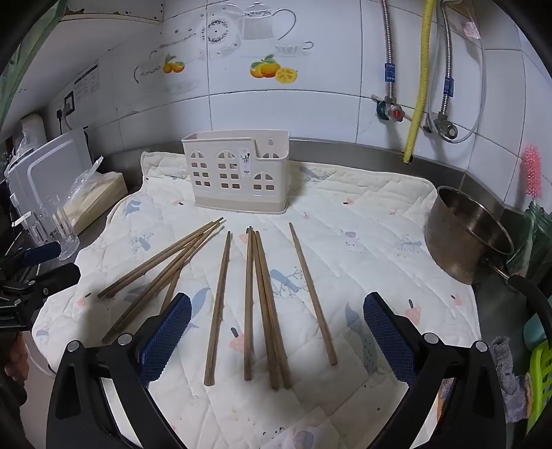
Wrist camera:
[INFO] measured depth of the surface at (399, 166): 0.39 m.
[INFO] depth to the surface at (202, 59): 0.33 m.
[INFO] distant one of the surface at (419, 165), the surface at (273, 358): The surface at (419, 165).
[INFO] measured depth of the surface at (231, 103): 0.40 m.
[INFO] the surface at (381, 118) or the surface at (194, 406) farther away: The surface at (381, 118).
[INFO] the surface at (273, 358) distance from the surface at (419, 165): 0.47 m.
